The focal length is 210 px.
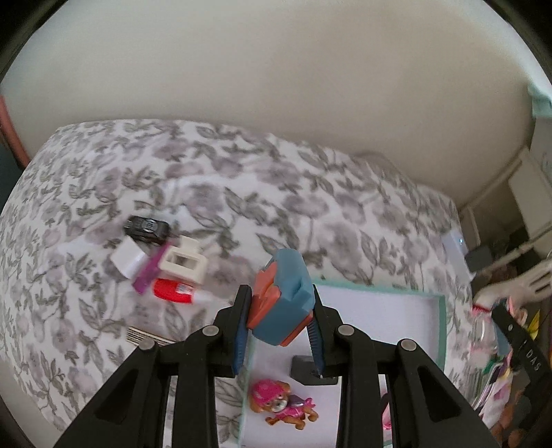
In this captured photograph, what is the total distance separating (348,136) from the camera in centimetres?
39.1

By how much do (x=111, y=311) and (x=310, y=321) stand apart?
270 millimetres

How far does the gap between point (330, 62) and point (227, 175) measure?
27.5 centimetres

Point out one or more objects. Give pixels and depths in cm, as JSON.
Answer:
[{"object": "mint-rimmed white box", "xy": [440, 327], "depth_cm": 24.1}, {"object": "black toy car", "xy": [146, 228], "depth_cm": 24.1}, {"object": "white clip", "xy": [184, 263], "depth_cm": 23.6}, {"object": "purple strip", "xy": [148, 272], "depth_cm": 23.5}, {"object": "floral bedspread", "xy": [242, 192], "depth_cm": 31.3}, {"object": "red glue tube", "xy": [174, 290], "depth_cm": 22.2}]

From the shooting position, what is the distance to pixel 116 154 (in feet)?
1.064

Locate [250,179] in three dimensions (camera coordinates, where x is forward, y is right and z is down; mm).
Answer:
(326, -40, -92)

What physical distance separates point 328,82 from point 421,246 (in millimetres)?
345

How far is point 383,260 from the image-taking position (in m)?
0.300

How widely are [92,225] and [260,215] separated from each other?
0.284 meters

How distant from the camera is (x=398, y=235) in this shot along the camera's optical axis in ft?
1.066

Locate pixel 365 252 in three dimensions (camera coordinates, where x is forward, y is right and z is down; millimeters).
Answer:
(300, 136, 24)

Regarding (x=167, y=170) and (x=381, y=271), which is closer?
(x=381, y=271)

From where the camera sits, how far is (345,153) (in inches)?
16.73

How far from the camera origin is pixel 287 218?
300mm

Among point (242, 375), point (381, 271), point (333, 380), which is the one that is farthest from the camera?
point (381, 271)

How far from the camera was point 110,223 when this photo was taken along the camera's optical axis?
246 mm

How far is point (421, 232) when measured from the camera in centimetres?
33.9
